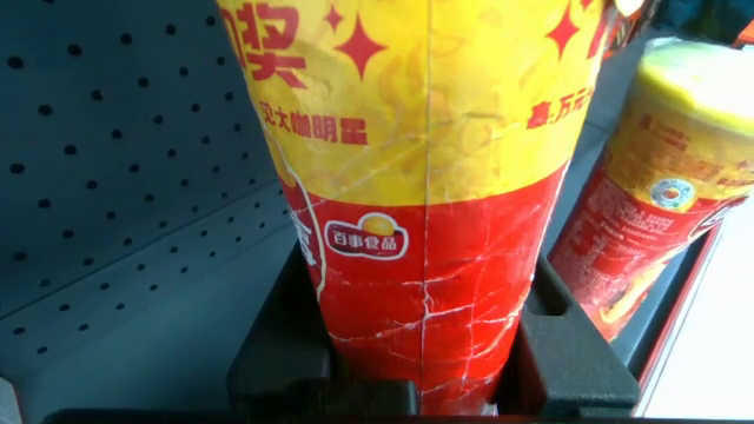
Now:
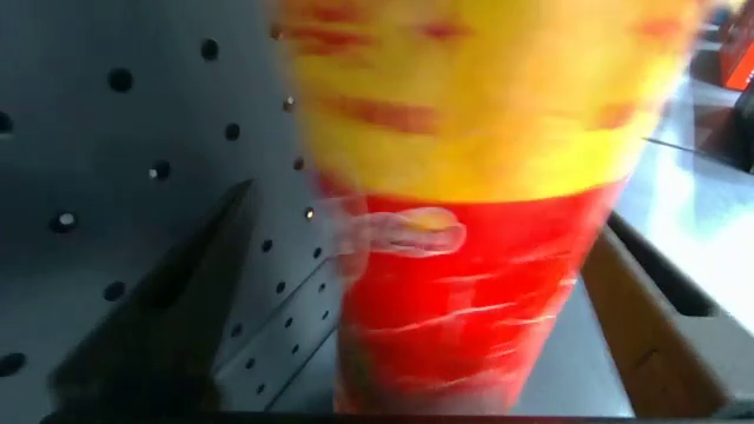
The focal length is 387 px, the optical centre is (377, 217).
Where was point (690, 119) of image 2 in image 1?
hidden
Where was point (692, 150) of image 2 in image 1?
hidden
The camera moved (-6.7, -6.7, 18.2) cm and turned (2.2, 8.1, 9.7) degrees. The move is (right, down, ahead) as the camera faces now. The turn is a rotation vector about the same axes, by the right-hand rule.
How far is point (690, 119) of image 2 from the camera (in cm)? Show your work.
Match in image 1: hidden, so can't triangulate
Depth by eye ≈ 39.5 cm
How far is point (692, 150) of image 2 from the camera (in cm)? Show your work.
Match in image 1: hidden, so can't triangulate
Depth by eye ≈ 35.9 cm
